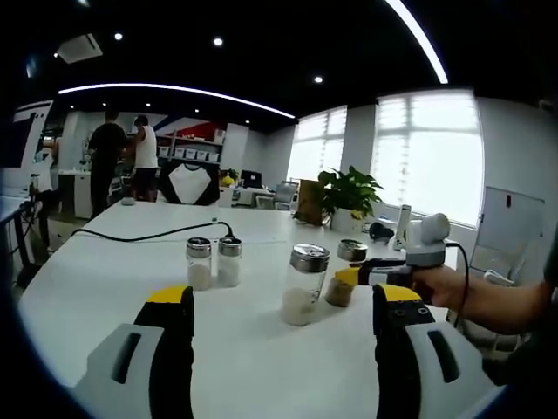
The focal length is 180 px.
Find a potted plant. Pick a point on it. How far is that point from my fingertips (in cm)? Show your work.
Where the fingertips would meet: pixel (281, 278), depth ≈ 12.4 cm
Potted plant: pixel (350, 195), depth ≈ 90.6 cm
Forward = object depth − fingertip depth = 90.6 − 12.4 = 78.2 cm
Right of the fingertips ≈ 33.7 cm
Down from the fingertips ≈ -11.2 cm
Distance = √(forward² + right² + down²) = √(78.2² + 33.7² + (-11.2)²) = 85.9 cm
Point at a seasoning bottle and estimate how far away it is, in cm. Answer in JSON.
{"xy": [309, 262], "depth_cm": 22.3}
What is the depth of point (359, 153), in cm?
264.4
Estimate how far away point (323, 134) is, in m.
3.480
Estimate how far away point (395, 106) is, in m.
2.089
